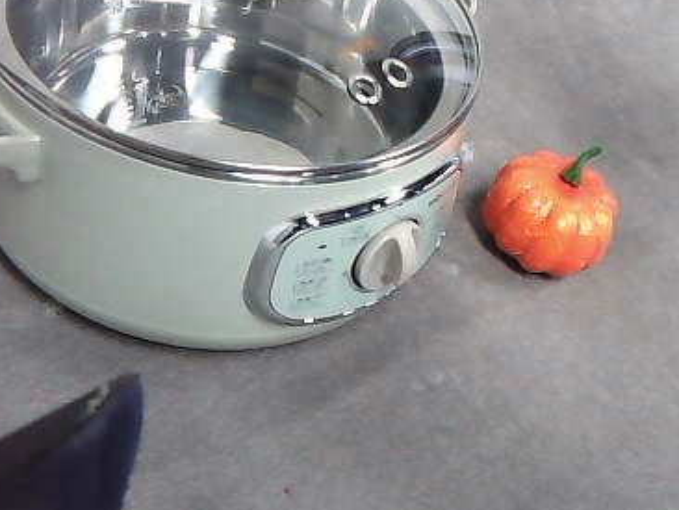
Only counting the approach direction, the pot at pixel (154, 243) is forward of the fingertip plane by 0.215 m.
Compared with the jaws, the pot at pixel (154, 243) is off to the left.
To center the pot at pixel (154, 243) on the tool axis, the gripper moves 0.115 m left and 0.059 m down.
